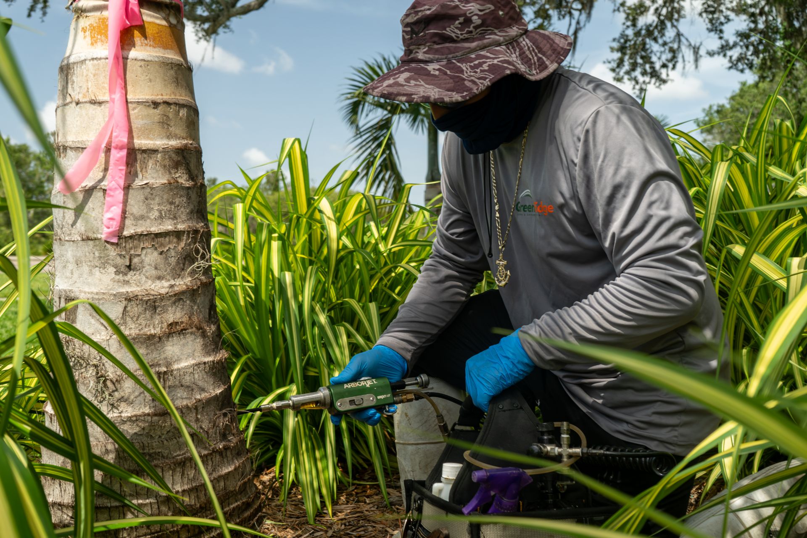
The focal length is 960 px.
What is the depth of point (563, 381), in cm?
180.7
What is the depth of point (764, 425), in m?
0.96
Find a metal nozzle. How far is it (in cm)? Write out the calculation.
Position in the image: (296, 402)
Edges: (238, 412), (330, 397)
Size in pixels = √((330 - 238)² + (412 - 397)²) = 93 px
True size ≈ 17.4 cm
Distance from the camera = focal length × true size / size in pixels = 960 × 17.4 / 93 = 179.6 cm
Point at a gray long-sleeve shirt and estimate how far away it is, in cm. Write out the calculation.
Position in the image: (581, 258)
Edges: (520, 139), (681, 452)
Size in pixels = √((681 - 520)² + (452 - 139)²) = 352 px
True size ≈ 63.0 cm
Distance from the camera = focal length × true size / size in pixels = 960 × 63.0 / 352 = 171.8 cm
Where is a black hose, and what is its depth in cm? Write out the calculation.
Position in the image: (630, 458)
Edges: (581, 452), (675, 464)
Size in pixels = √((675 - 581)² + (464 - 452)²) = 95 px
True size ≈ 16.2 cm
Distance from the camera = focal length × true size / size in pixels = 960 × 16.2 / 95 = 163.7 cm
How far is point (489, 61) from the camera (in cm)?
171.9
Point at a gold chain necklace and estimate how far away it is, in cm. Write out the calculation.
Position in the image: (502, 243)
Edges: (499, 286), (528, 123)
Size in pixels = √((528 - 499)² + (286 - 123)²) = 166 px
True size ≈ 33.5 cm
Distance from the camera = focal length × true size / size in pixels = 960 × 33.5 / 166 = 193.7 cm
